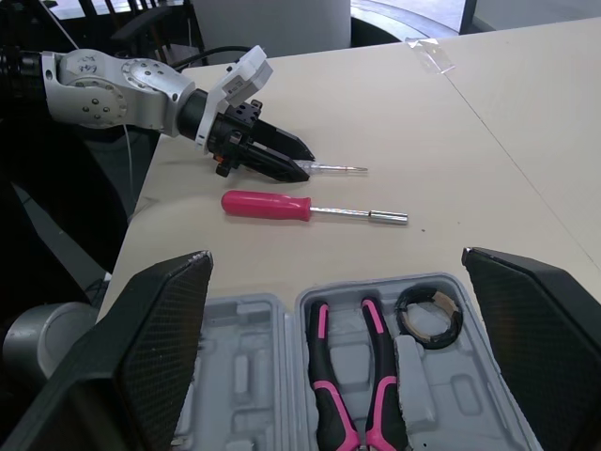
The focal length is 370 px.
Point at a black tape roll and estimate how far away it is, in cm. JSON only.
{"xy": [416, 295], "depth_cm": 26.3}
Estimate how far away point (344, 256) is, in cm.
31.5
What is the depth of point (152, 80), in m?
0.35
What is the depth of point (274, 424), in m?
0.21
